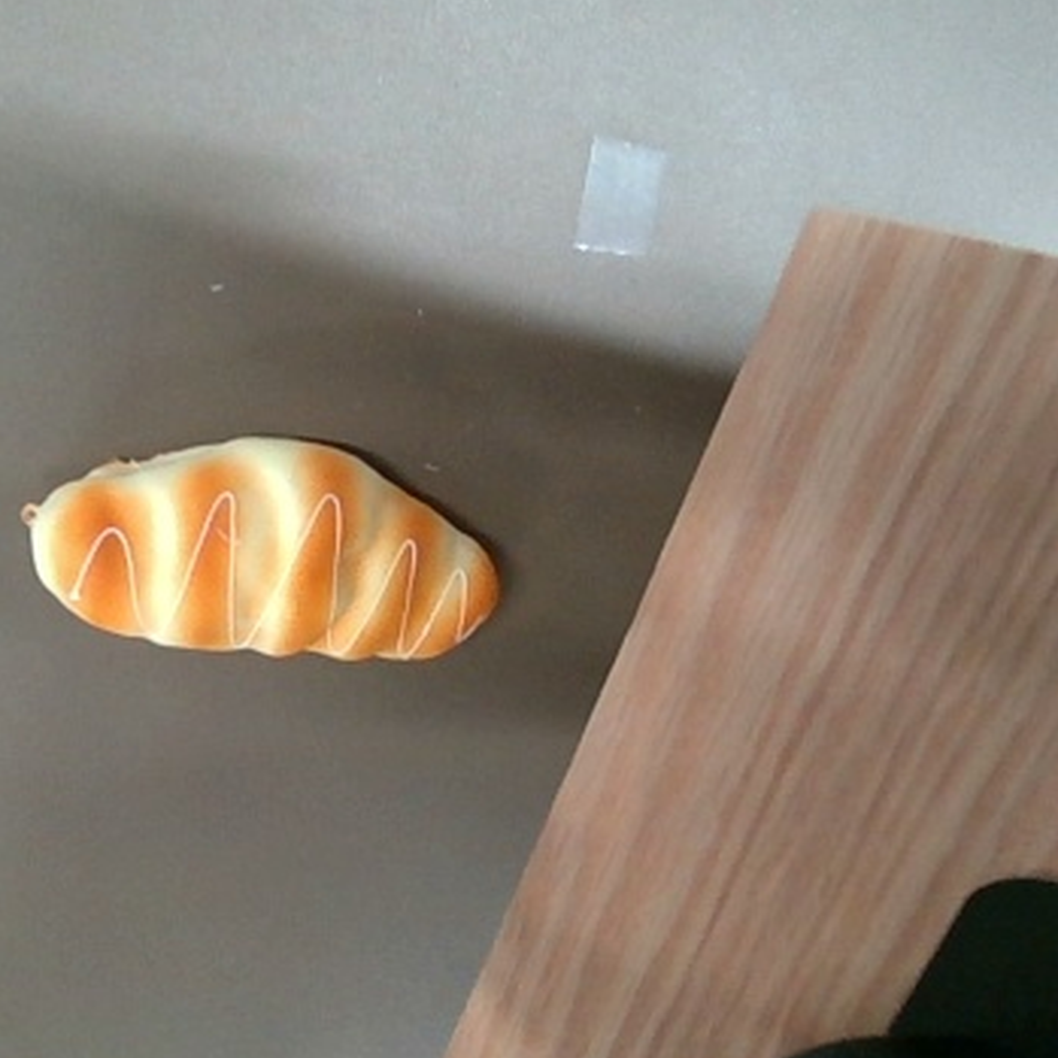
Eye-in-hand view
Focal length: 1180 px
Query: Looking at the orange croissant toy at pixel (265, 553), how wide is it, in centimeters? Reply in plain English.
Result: Measured across, the orange croissant toy at pixel (265, 553) comes to 6.0 cm.
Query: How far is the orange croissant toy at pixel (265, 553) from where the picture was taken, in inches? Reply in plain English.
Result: Measured from the camera, the orange croissant toy at pixel (265, 553) is 12.5 in away.
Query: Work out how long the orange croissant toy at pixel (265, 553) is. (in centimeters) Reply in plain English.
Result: Along its longest axis, the orange croissant toy at pixel (265, 553) measures 13.6 cm.
